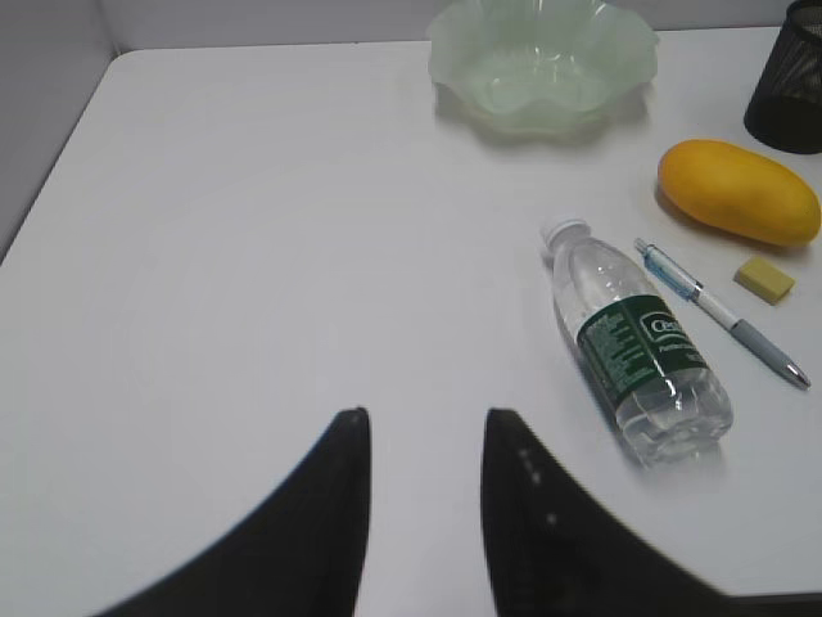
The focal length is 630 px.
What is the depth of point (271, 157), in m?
0.564
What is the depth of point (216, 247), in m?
0.491
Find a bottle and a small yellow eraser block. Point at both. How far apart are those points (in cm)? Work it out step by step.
Bottle: pixel (669, 401), depth ≈ 34.0 cm
Small yellow eraser block: pixel (760, 277), depth ≈ 44.4 cm
Difference in the image plane ≈ 12.5 cm
Depth difference = 44.4 − 34.0 = 10.4 cm
Distance = √(difference in the image plane² + depth difference²) = √(12.5² + 10.4²) = 16.3 cm
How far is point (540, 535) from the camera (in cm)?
7.7
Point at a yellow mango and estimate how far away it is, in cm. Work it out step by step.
Location: (728, 187)
Opposite edges: (727, 231), (753, 153)
Span in the image = √((753 − 727)² + (231 − 153)²) = 82 px
Actual span ≈ 5.9 cm
Depth = focal length × actual span / span in the image = 630 × 5.9 / 82 = 45.3 cm
